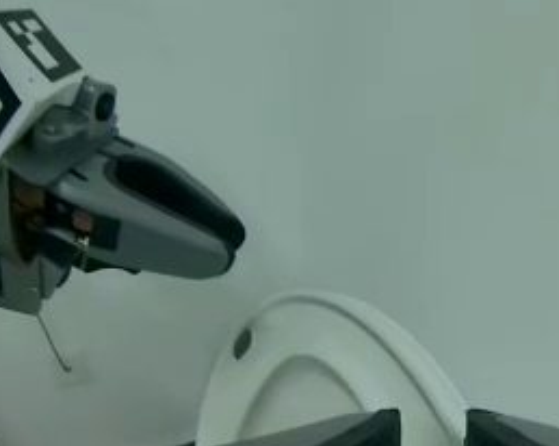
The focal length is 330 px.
- Point (297, 172) and the seat near (319, 382): which of them is farther from the lens? Don't guess: give "absent" if it isn't shown.
= point (297, 172)
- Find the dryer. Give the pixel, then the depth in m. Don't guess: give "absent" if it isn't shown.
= absent
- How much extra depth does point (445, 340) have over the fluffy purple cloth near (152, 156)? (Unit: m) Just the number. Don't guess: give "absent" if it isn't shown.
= absent
